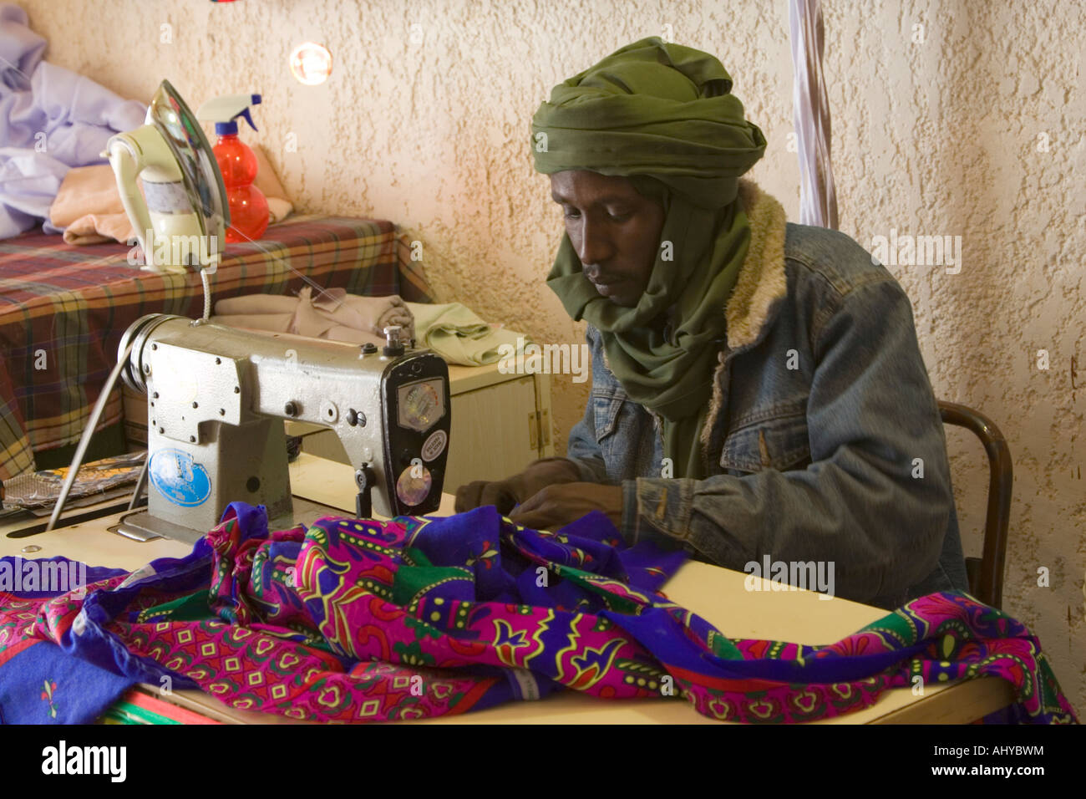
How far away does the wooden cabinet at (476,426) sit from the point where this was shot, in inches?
It's roughly 118.4 inches from the lens.
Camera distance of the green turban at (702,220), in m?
It's 2.152 metres away.
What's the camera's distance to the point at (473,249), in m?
I'd say 3.400 metres.
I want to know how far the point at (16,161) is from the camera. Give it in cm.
Looks like 368.5 centimetres.
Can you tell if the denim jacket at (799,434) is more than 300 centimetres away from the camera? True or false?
false
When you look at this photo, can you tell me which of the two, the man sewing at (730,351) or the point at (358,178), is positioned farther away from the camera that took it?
The point at (358,178).
